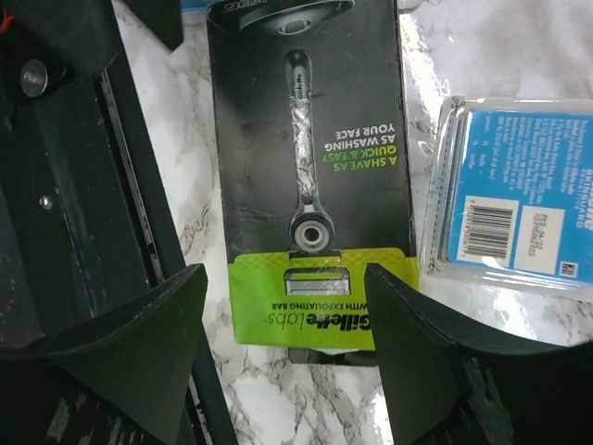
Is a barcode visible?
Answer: Yes, there is a barcode on the blue package.
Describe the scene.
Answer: A black and green GilletteLabs razor package lies on a pale, marble-patterned surface, appearing upside down in the view. To its right is a blue package with a barcode in clear plastic. Dark gripper parts show at the bottom, and a black object runs along the left side.
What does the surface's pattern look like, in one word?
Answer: Marble
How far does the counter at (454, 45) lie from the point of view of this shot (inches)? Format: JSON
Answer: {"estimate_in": 8.0}
